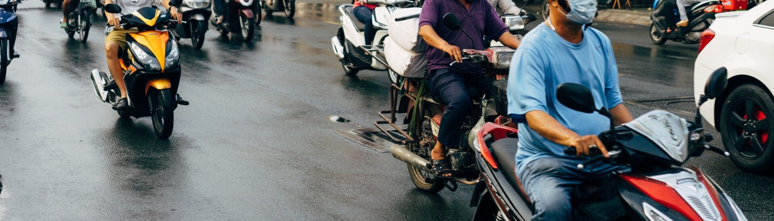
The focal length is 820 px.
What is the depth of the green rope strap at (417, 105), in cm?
549.2
